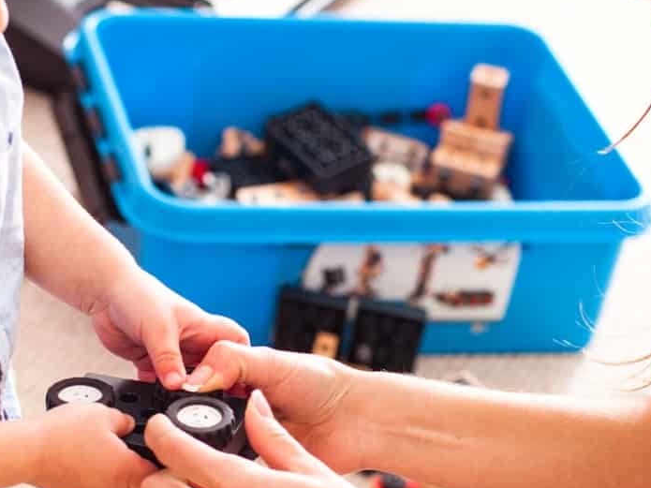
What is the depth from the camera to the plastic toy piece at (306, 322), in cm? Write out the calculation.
Edge pixels: (273, 319), (348, 332)
True span across the view ≈ 7.8 cm
Apparent span = √((348 - 273)² + (332 - 319)²) = 76 px
Focal length ≈ 1510 px
Depth = focal length · true span / apparent span = 1510 · 7.8 / 76 = 155.0 cm
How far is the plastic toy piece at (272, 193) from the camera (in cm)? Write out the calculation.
Edge pixels: (234, 198), (312, 191)
True span across the view ≈ 8.7 cm
Apparent span = √((312 - 234)² + (198 - 191)²) = 78 px
Depth = focal length · true span / apparent span = 1510 · 8.7 / 78 = 168.4 cm
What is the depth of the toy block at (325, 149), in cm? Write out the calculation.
Edge pixels: (267, 153), (372, 154)
True span across the view ≈ 12.0 cm
Apparent span = √((372 - 267)² + (154 - 153)²) = 105 px
Depth = focal length · true span / apparent span = 1510 · 12.0 / 105 = 172.6 cm
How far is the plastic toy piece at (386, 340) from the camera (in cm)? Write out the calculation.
Edge pixels: (349, 328), (422, 343)
True span across the view ≈ 7.7 cm
Apparent span = √((422 - 349)² + (343 - 328)²) = 75 px
Depth = focal length · true span / apparent span = 1510 · 7.7 / 75 = 155.0 cm
